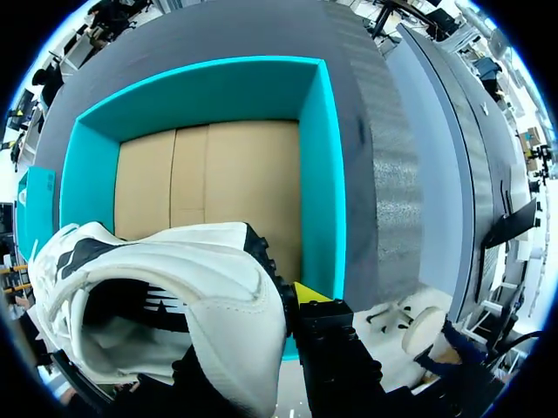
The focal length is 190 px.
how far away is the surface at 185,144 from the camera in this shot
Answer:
26.2 centimetres
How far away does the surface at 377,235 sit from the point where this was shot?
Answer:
28.4 centimetres
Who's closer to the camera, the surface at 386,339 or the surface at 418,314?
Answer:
the surface at 418,314
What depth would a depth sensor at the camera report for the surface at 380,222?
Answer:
28.6 centimetres
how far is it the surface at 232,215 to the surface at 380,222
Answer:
24.7 centimetres
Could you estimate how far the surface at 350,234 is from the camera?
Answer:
27.9 centimetres
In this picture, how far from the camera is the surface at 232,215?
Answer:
26.3 centimetres
